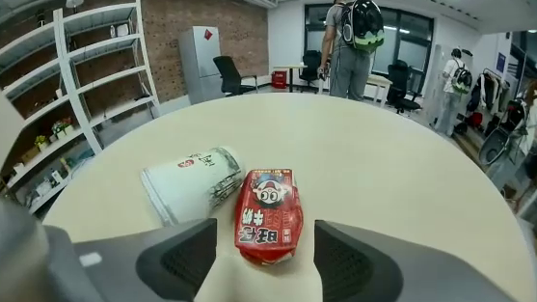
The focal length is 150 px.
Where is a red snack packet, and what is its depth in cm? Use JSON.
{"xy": [267, 215], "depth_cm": 12.3}
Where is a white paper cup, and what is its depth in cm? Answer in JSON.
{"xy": [193, 184], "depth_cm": 12.4}
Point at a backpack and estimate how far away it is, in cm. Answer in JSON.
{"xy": [347, 30], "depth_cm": 97.0}
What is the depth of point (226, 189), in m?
0.15
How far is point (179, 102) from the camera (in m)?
2.63
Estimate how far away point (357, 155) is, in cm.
23.7
